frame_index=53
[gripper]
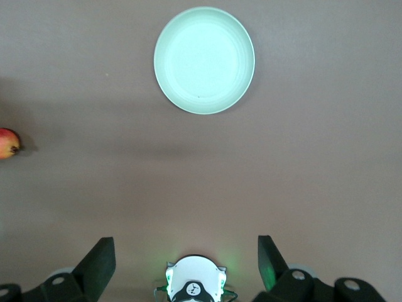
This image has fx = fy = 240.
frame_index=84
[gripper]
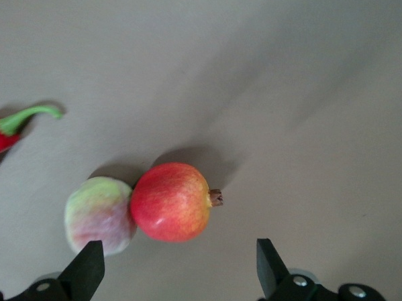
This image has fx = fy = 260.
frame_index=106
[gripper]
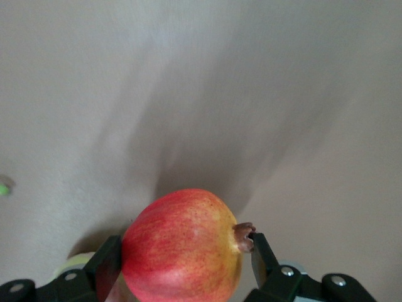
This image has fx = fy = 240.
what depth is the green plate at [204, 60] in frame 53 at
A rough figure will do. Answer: roughly 22 in
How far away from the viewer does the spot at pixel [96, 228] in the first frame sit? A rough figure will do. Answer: roughly 29 in
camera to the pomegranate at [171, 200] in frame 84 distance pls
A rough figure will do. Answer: roughly 8 in
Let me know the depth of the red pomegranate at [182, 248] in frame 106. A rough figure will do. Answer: roughly 5 in
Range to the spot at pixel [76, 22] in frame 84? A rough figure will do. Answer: roughly 9 in
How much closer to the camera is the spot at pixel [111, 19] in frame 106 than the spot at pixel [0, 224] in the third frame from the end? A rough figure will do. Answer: 23 in
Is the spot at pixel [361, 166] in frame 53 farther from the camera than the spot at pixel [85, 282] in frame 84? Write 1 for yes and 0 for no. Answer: 1
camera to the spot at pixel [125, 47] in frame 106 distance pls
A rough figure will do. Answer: roughly 7 in
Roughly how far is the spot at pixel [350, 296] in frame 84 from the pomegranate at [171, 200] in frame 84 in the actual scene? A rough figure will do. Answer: roughly 6 in
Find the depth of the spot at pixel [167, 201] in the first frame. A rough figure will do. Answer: roughly 27 in
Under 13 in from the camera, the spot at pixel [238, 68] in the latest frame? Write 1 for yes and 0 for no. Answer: 1
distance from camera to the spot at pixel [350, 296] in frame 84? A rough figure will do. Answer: roughly 4 in
